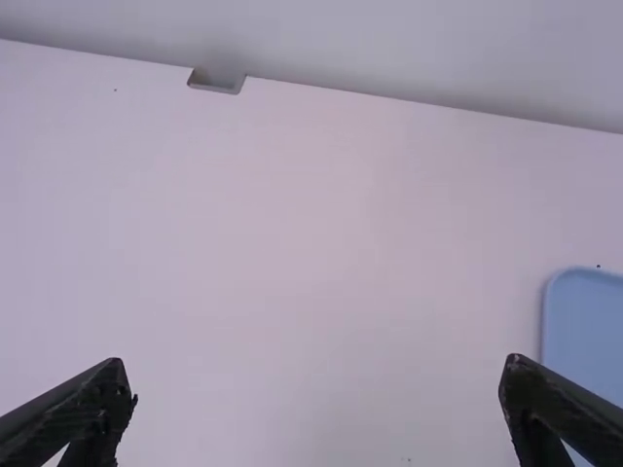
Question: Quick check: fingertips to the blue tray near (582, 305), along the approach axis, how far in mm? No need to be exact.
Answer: 191 mm

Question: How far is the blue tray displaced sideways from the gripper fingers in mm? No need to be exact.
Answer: Right by 225 mm

